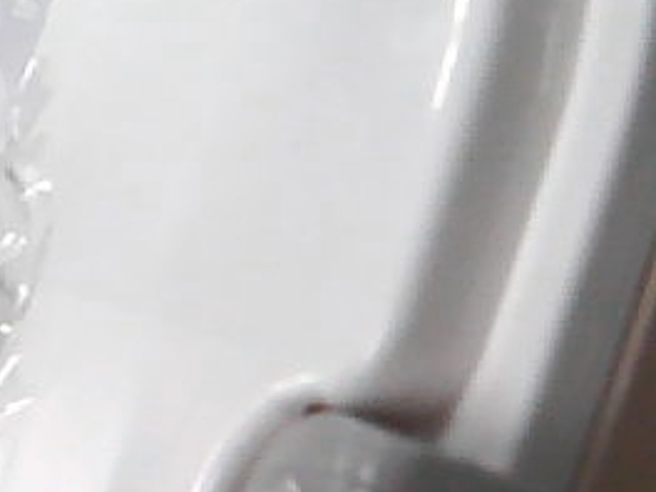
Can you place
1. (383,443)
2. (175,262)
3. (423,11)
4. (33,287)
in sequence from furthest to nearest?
(33,287) → (175,262) → (423,11) → (383,443)

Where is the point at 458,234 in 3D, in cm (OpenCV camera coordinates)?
(1.0, -0.1, 9.3)

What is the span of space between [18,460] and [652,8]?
0.297ft

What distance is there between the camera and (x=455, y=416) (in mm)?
91

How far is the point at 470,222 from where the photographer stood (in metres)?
0.09

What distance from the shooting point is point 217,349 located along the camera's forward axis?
115 millimetres

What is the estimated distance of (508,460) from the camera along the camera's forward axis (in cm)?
8.8

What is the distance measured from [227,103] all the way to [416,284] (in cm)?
4.6

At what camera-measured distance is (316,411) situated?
0.10m

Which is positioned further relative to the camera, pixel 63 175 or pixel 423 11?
pixel 63 175

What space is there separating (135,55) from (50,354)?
0.127 ft

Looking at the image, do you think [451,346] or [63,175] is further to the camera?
[63,175]

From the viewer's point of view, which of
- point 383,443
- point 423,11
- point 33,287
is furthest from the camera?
point 33,287

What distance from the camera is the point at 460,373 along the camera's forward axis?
0.09 meters

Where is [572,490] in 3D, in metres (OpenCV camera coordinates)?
(0.018, 0.018, 0.091)

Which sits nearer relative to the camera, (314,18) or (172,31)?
(314,18)

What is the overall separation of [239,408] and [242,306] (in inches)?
0.43

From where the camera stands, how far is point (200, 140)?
5.22 inches

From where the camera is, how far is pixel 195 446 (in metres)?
0.11

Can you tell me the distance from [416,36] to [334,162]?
0.043 feet

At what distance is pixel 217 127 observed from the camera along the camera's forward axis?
130mm

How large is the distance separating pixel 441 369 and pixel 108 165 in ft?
0.23

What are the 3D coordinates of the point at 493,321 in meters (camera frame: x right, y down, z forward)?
(0.012, 0.006, 0.092)
